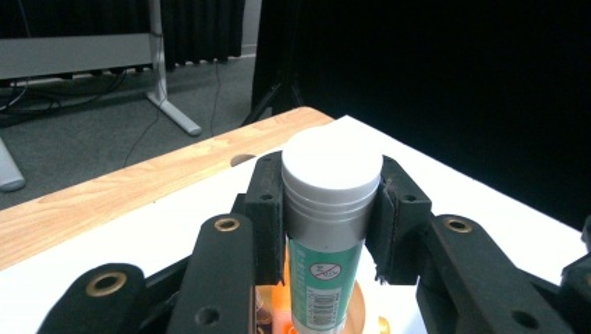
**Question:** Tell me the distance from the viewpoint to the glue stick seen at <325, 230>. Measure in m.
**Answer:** Estimated at 0.09 metres.

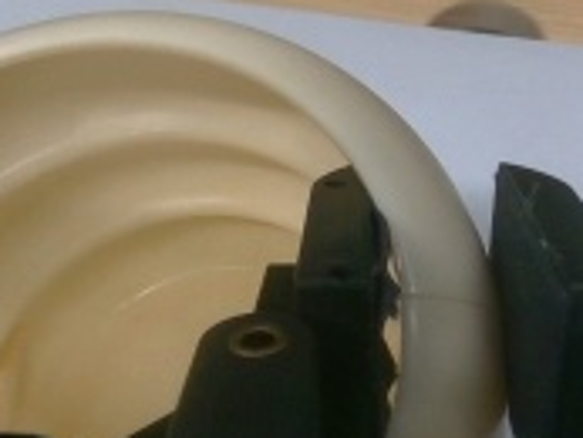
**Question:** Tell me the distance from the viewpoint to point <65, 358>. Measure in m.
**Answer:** Estimated at 0.17 metres.

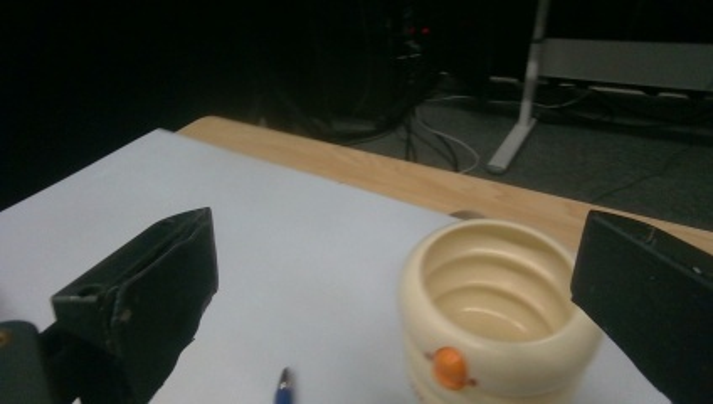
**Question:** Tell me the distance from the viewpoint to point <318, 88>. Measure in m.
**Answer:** Estimated at 1.60 metres.

